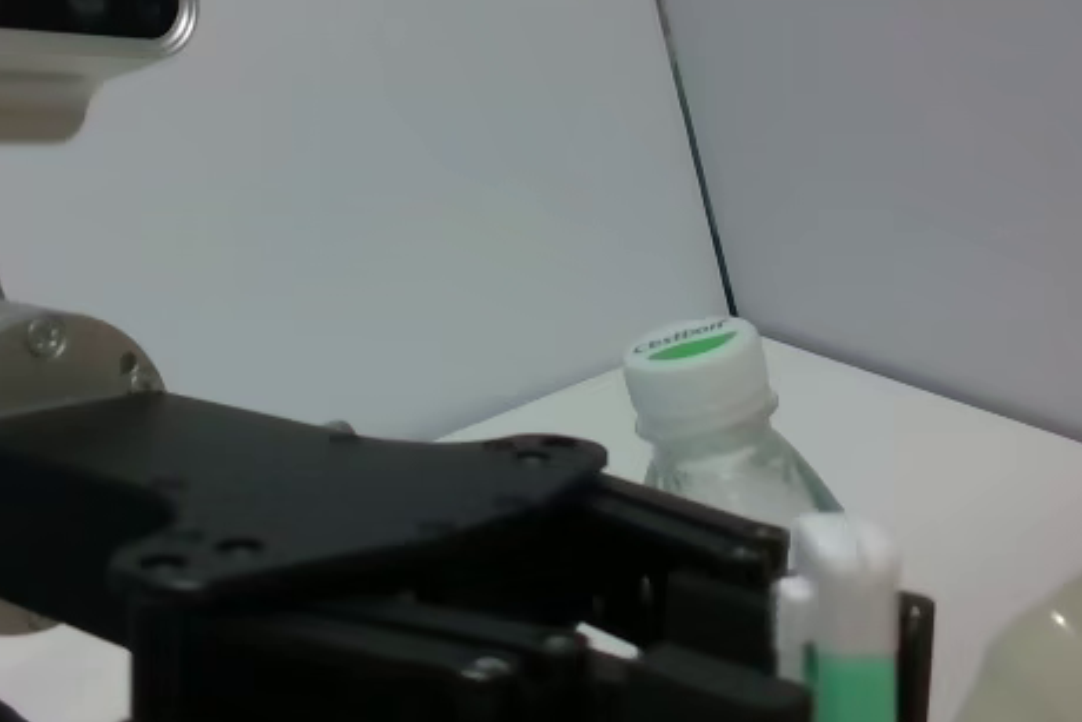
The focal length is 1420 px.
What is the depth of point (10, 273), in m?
0.750
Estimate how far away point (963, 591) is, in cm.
53.4
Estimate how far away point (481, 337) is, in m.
0.840
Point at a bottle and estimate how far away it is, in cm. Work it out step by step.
Pixel: (695, 375)
Edges: (650, 465), (775, 406)
Span in pixels = sqrt((775 - 650)^2 + (465 - 406)^2) = 138 px
Actual span: about 3.3 cm
Depth = focal length * actual span / span in pixels = 1420 * 3.3 / 138 = 34.0 cm
